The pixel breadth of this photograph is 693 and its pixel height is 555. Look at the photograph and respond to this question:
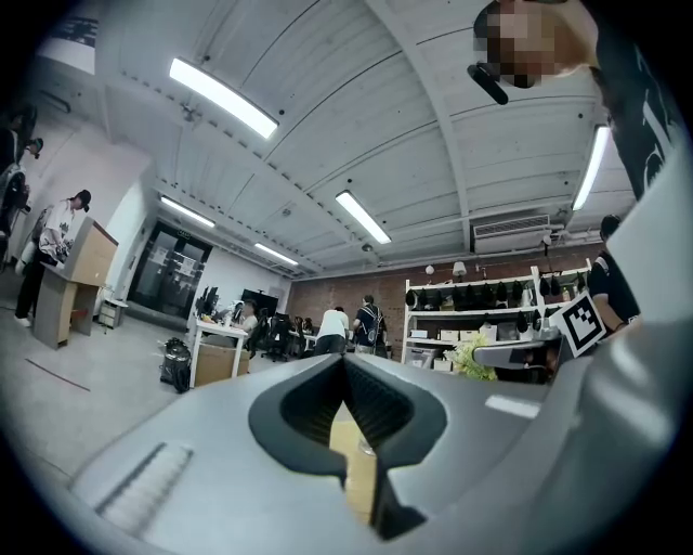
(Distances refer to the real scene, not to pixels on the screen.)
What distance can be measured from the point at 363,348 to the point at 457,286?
5.885 feet

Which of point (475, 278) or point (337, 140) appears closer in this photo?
point (337, 140)

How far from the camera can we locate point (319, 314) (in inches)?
192.60

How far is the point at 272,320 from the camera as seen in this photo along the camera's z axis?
13.517ft

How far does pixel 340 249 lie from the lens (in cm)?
425.4

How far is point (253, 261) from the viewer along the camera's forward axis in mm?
4789

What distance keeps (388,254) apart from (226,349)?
386.7 centimetres

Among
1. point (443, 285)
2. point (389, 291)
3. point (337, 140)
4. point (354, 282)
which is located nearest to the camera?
point (337, 140)

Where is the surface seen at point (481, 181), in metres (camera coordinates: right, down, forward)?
(1.881, -1.271, 1.648)

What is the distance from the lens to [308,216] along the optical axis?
10.184 feet

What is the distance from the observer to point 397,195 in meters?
2.29

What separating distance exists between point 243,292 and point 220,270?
95.4 centimetres

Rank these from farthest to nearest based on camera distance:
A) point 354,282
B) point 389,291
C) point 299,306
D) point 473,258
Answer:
point 299,306
point 354,282
point 389,291
point 473,258

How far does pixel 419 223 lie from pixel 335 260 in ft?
9.23

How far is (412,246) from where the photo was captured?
3597 mm

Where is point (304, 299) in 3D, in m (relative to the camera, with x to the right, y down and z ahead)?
(-1.340, 0.875, 5.594)

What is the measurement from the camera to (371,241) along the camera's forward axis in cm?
363.3

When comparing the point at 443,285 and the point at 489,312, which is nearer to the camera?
the point at 489,312

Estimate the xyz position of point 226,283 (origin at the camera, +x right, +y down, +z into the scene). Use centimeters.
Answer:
(-347.8, 26.1, 429.4)

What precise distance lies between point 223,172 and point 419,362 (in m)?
4.44

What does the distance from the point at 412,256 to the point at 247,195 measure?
3898mm

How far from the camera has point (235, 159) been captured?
65.67 inches
